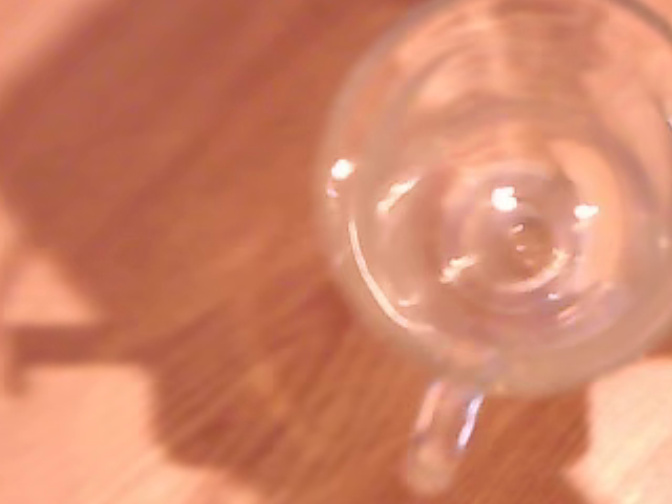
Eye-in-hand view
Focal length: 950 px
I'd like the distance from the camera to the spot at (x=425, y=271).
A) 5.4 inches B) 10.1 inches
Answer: B
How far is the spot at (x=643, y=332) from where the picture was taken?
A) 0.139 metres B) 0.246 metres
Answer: B
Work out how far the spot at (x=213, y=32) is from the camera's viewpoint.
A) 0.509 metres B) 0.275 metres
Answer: B
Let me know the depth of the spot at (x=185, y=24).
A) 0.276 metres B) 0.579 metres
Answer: A
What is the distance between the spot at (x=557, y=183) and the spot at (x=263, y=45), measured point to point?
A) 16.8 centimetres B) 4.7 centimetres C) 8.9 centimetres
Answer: C
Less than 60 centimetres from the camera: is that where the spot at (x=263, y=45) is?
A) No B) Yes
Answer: B
